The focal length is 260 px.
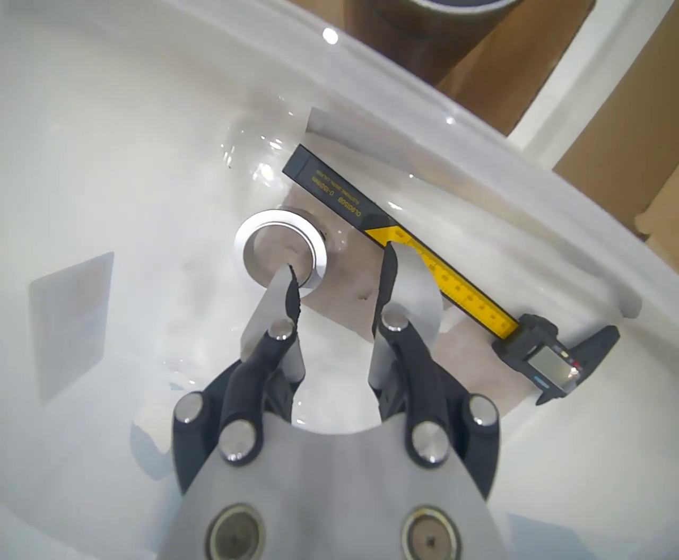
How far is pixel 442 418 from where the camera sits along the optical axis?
0.199 ft

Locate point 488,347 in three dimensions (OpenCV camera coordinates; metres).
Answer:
(0.098, 0.050, 0.164)

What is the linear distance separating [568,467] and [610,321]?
165mm

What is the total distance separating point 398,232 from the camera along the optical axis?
0.131 meters

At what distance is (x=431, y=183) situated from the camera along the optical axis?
0.130m

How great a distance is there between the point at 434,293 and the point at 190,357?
165 mm

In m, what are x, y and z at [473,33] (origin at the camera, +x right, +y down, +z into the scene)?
(0.035, -0.061, 0.061)

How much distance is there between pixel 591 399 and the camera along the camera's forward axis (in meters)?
0.185

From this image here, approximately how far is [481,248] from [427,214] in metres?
0.038

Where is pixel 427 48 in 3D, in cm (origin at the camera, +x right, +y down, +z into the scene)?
(2.5, -6.2, 6.8)

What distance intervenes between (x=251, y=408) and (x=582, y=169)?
0.605ft

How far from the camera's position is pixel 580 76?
113 millimetres

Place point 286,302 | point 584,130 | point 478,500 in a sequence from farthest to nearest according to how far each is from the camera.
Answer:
point 584,130 > point 286,302 > point 478,500

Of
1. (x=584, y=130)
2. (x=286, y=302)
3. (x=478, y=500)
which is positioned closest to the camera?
(x=478, y=500)

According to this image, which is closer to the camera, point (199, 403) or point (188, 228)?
point (199, 403)

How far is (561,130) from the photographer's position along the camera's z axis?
122 mm

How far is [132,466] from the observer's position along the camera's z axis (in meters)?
0.215

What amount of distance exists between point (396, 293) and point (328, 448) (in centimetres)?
5.5

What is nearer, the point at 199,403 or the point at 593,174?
the point at 199,403

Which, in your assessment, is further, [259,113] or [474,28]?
[259,113]

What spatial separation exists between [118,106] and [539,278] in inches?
9.77

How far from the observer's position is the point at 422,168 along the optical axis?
4.95 inches

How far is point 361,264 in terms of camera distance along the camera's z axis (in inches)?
5.73
